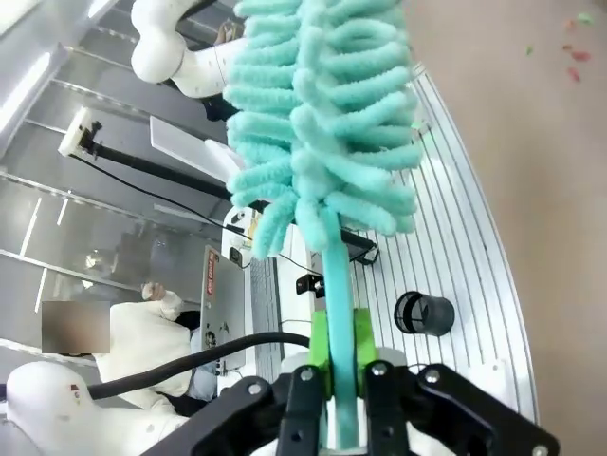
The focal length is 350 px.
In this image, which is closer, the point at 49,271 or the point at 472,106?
the point at 472,106

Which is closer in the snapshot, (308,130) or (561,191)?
(308,130)

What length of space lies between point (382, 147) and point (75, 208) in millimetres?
2862

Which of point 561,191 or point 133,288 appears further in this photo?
point 133,288

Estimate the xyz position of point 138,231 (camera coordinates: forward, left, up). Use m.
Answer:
(2.616, 1.279, 0.048)

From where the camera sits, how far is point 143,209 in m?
2.71

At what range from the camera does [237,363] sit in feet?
3.34

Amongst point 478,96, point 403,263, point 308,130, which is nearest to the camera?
point 308,130

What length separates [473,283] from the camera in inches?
20.79

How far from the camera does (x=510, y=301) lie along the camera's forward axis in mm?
450

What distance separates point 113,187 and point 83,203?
1.008 feet

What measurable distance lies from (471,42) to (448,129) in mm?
193

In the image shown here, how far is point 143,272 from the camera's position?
2485 mm

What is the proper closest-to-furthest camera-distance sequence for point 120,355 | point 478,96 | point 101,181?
point 478,96, point 120,355, point 101,181

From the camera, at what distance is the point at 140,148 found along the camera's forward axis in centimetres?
301.6

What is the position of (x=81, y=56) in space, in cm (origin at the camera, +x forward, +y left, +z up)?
(293.4, 238.9, 200.4)

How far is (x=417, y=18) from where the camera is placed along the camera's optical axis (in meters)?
0.69

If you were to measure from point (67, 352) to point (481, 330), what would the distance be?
1.34 m

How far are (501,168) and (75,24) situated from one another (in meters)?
3.95

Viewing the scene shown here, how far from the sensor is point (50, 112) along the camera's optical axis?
250.4 centimetres

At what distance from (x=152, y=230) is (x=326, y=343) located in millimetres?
2834

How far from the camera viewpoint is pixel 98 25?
3.25 meters

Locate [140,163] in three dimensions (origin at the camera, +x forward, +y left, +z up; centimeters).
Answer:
(46.0, 22.6, 10.6)
